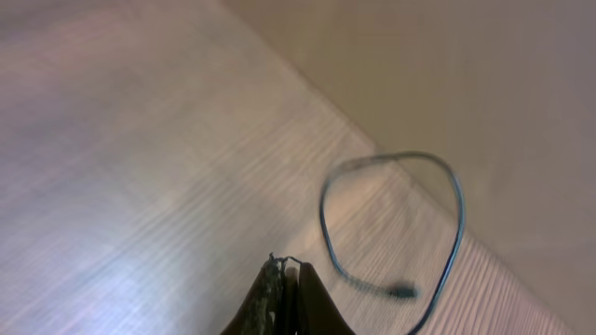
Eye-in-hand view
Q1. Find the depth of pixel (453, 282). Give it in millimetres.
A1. 366

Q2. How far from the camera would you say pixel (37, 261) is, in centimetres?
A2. 24.8

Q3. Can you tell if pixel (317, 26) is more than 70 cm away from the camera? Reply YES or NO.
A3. NO

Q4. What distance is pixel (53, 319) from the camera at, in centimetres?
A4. 23.7

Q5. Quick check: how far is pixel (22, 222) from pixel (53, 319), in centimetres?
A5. 8.6

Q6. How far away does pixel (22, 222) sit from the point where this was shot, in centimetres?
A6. 25.4

